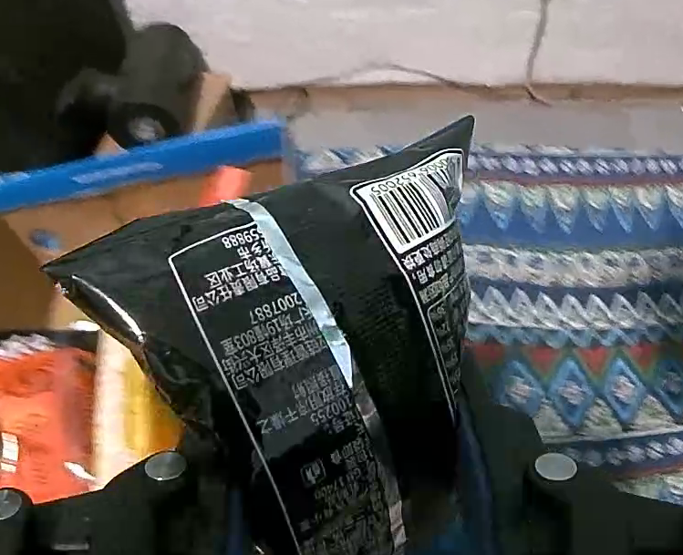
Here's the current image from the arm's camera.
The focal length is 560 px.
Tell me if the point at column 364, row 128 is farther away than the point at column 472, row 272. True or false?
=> true
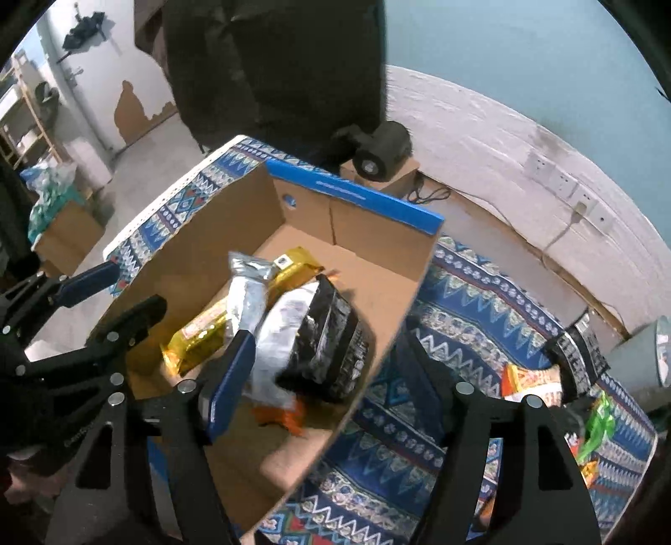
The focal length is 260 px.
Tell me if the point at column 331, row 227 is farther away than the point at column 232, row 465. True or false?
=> true
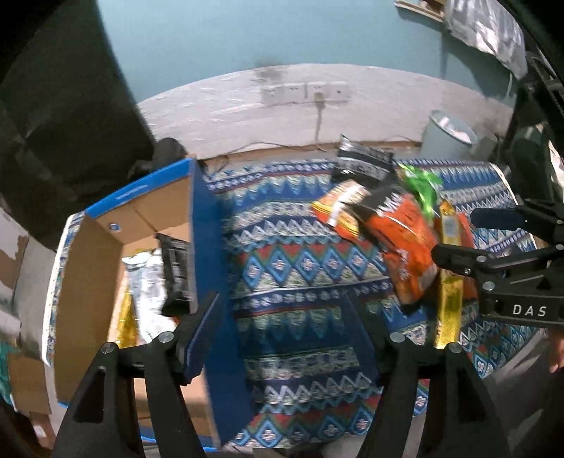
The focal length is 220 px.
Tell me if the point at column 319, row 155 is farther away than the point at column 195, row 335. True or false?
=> true
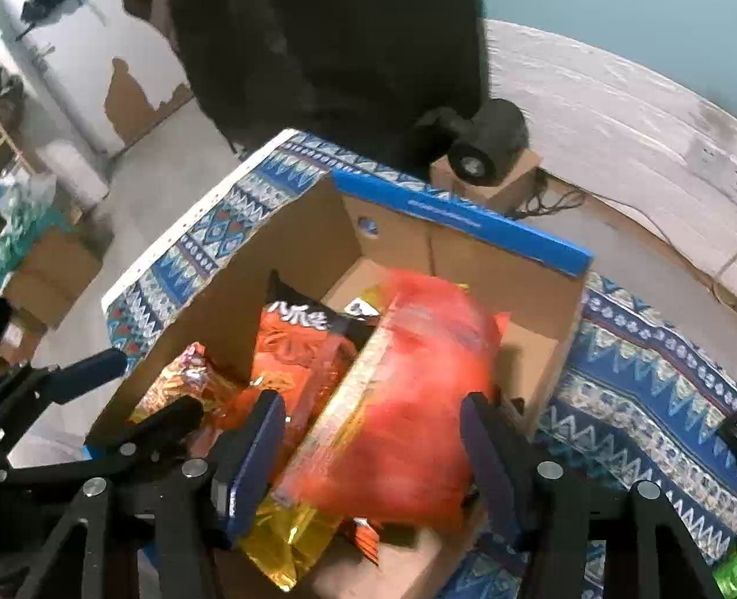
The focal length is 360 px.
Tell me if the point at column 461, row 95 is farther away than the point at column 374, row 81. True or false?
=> true
